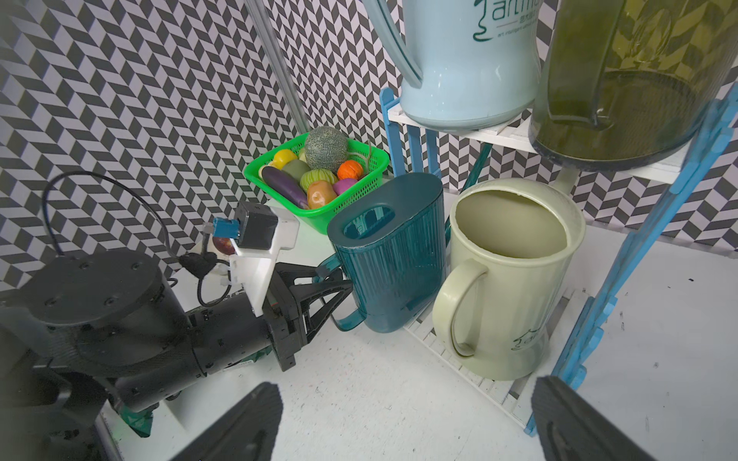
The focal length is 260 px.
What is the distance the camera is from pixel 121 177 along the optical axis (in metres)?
0.531

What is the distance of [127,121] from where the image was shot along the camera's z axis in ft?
1.692

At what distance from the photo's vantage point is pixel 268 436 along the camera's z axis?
0.091 metres

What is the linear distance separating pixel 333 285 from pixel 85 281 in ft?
0.654

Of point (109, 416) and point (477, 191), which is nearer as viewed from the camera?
point (477, 191)

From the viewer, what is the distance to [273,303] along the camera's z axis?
0.816ft

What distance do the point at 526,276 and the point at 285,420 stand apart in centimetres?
35.5

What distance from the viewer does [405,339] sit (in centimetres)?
40.6

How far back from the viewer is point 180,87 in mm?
567

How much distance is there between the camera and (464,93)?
0.657ft

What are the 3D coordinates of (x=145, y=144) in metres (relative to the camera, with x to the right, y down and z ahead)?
(-0.495, -0.182, 0.547)

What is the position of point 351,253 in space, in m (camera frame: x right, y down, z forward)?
(-0.030, 0.019, 0.295)

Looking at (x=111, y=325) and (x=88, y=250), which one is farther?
(x=88, y=250)

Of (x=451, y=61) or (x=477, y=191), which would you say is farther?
(x=477, y=191)

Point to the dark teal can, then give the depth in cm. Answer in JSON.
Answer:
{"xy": [391, 256], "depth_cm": 30.8}

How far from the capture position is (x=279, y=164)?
697 mm

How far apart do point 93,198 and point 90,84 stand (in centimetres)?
19.4

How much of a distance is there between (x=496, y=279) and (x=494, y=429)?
21.3 centimetres

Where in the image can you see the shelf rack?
[635, 264]
